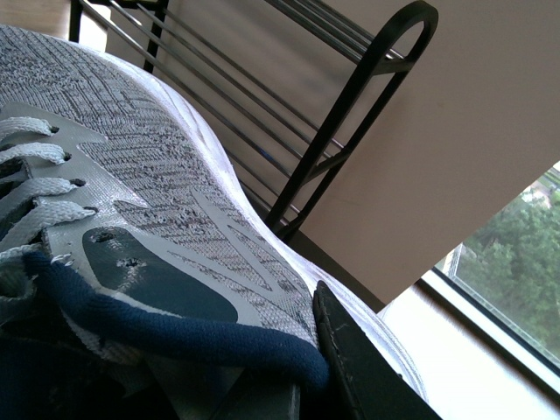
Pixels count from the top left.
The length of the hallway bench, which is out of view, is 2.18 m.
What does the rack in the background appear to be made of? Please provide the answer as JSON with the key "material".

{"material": "metal"}

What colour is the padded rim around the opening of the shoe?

Dark blue.

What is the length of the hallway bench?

The hallway bench is 2.18 m long.

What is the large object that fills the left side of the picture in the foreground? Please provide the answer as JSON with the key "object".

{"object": "sneaker"}

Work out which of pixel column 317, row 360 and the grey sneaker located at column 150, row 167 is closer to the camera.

pixel column 317, row 360

